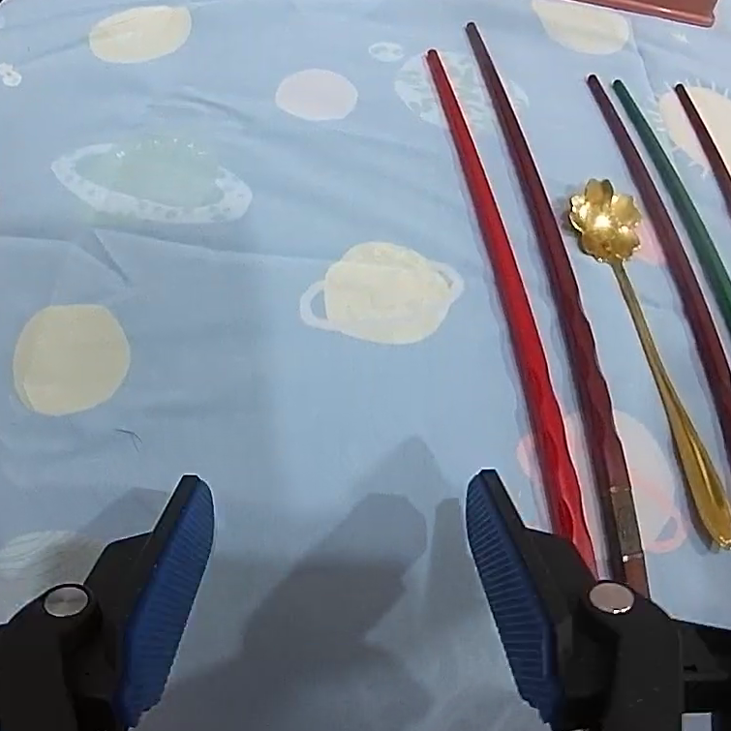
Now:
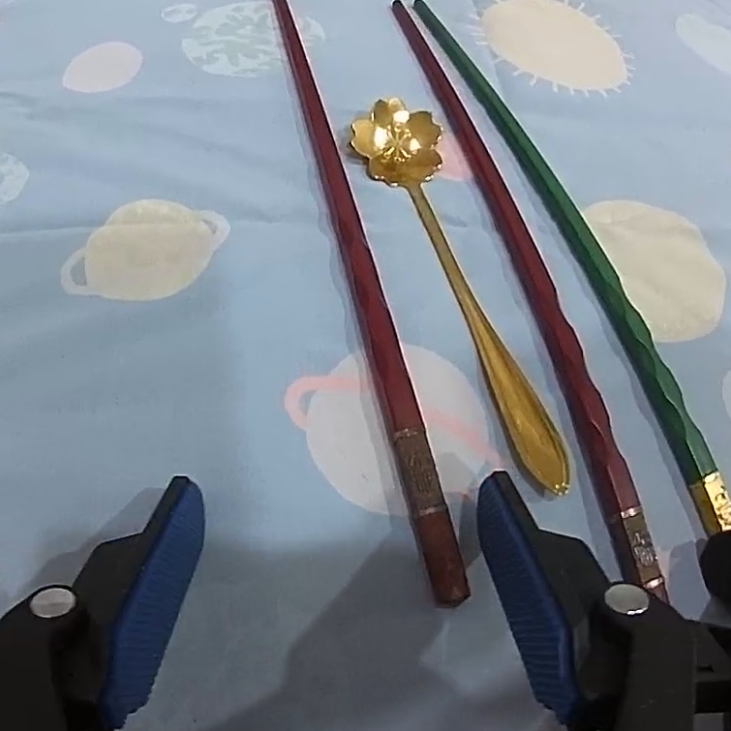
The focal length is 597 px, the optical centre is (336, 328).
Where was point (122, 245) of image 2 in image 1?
[361, 285]
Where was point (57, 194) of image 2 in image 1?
[286, 221]
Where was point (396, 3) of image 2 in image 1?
[591, 78]
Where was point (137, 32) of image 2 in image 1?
[348, 65]
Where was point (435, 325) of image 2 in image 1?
[637, 396]
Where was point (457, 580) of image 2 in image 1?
hidden
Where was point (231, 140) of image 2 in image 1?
[457, 196]
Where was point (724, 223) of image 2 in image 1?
out of view
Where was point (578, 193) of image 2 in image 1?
out of view
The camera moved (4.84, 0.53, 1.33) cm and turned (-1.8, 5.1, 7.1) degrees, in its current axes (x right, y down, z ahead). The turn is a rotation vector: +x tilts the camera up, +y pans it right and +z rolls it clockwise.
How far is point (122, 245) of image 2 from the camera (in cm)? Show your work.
Match in image 1: (361, 285)
Lens distortion: too large to triangulate
Depth by eye: about 15.4 cm
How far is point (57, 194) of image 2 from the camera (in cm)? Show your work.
Match in image 1: (286, 221)
Lens distortion: too large to triangulate
Depth by eye: about 16.1 cm
